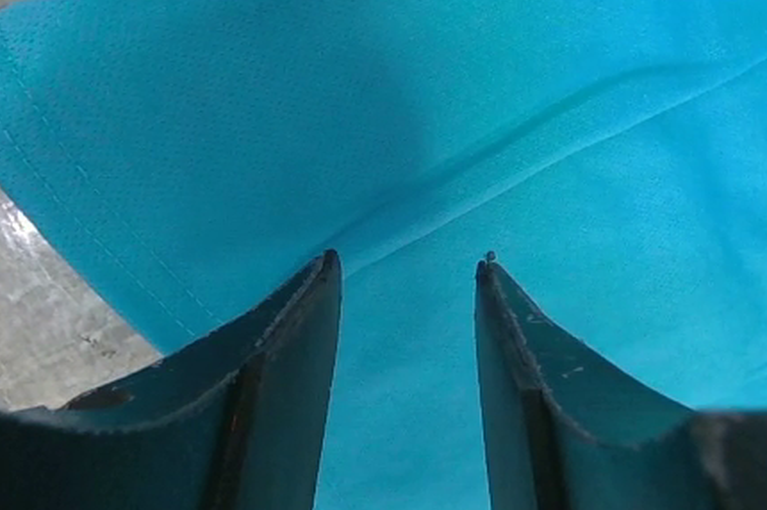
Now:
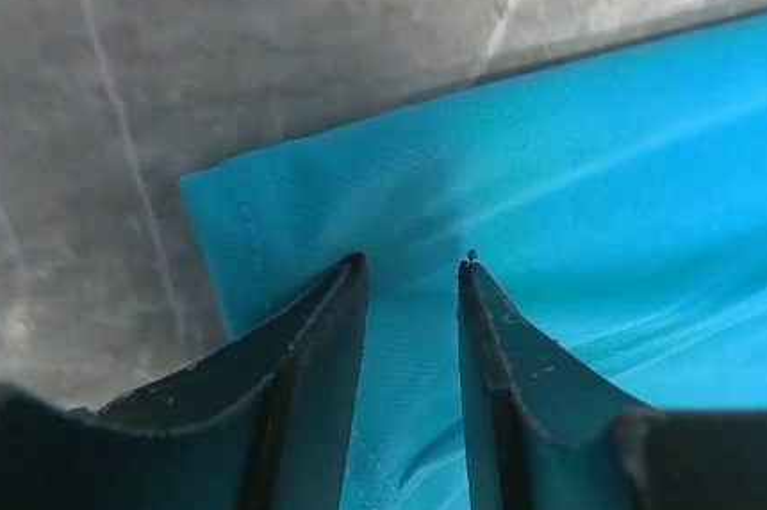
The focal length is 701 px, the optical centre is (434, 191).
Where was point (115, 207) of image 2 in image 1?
out of view
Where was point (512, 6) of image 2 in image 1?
out of view
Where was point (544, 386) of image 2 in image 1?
on the gripper
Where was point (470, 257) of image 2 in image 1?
moved
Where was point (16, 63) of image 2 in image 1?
out of view
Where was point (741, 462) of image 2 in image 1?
on the gripper
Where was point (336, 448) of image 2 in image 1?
on the gripper
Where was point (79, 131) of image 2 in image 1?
out of view
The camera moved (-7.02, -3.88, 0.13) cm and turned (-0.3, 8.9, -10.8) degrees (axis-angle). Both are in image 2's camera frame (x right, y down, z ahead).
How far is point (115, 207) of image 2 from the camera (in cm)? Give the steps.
In image 1: out of view, so can't triangulate
Depth by eye: about 12.4 cm
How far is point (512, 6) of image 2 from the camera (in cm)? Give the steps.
In image 1: out of view, so can't triangulate
Depth by eye: about 13.9 cm
